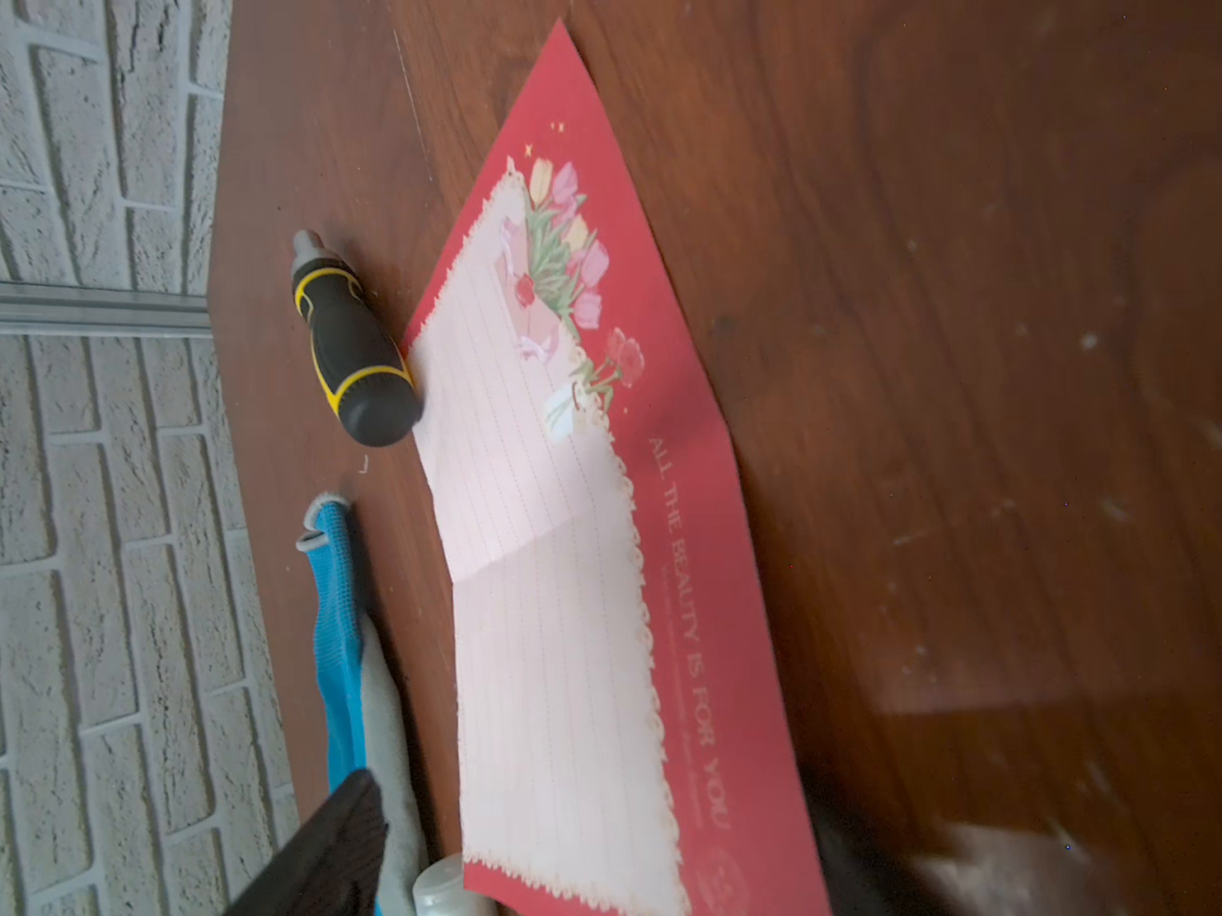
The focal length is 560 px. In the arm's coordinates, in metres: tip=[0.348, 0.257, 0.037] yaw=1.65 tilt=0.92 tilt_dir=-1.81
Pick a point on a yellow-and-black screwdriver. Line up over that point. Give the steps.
Yellow-and-black screwdriver: pixel (358, 362)
Spot straight below the gripper: (660, 740)
Offset right in the image ≈ -0.124 m
Offset up in the image ≈ 0.067 m
Image right, in the arm's axes = (cos(yaw), sin(yaw)) = (cos(1.65), sin(1.65)) = (-0.079, 0.997)
Image up, in the arm's axes = (-sin(yaw), cos(yaw)) = (-0.997, -0.079)
Move = offset right × image right + offset up × image up = -0.124 × (-0.079, 0.997) + 0.067 × (-0.997, -0.079) = (-0.057, -0.129) m
Goal = tip + move = (0.348, 0.257) + (-0.057, -0.129) = (0.291, 0.128) m
Length of the move = √((-0.057)² + (-0.129)²) = 0.141 m
Lined up before moving (within 0.02 m)? 0.141 ≥ 0.02, so no
